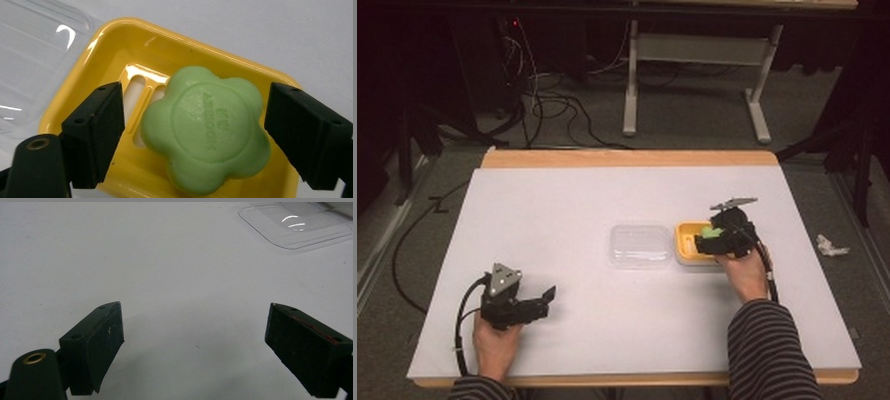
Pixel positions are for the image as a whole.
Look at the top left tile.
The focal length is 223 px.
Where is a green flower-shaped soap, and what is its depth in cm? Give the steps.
Position in the image: (207, 135)
Edges: (171, 78), (249, 177)
Size in the image = sqrt((249 - 171)**2 + (177 - 78)**2) = 126 px
Actual size ~ 6.0 cm
Distance = focal length * actual size / size in the image = 223 * 6.0 / 126 = 10.6 cm
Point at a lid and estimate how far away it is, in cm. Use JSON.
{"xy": [10, 68], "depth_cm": 15.5}
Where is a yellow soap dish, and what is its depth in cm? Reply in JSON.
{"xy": [113, 43], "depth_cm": 13.6}
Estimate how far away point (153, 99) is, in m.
0.15
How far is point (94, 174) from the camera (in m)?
0.07
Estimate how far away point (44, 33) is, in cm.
16.6
